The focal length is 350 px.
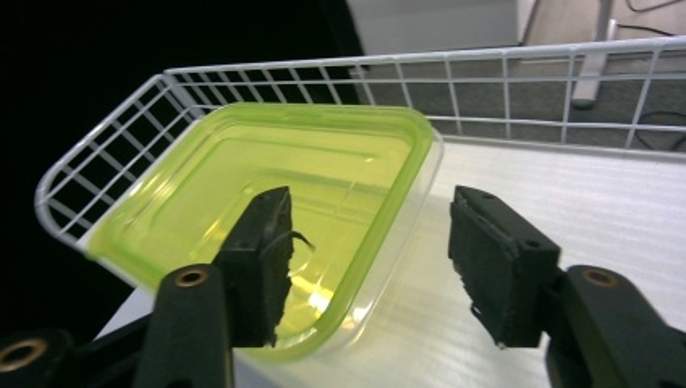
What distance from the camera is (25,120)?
2.847 ft

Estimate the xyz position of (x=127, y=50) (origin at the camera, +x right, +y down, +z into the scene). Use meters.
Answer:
(-0.623, -0.413, 1.010)

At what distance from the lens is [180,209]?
0.190 m

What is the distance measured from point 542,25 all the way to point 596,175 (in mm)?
1845

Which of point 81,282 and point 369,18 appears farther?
point 369,18

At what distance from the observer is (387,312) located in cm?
14.7

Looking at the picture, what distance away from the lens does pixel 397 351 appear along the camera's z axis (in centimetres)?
13.6

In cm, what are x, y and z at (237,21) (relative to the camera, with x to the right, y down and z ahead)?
(-37.7, -61.5, 125.2)

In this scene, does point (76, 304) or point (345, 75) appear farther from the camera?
point (345, 75)

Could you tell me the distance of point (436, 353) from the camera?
131 millimetres

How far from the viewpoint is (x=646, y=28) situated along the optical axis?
4.412 feet

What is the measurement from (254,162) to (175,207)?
4.9 cm

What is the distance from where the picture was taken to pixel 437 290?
0.479 ft

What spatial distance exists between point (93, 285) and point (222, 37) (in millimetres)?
878

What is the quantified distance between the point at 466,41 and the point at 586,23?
50.0 cm

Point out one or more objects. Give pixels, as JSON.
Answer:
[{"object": "container", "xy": [267, 186]}]

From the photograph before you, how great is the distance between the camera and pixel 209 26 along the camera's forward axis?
118.2 cm

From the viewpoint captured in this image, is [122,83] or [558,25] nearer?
[122,83]
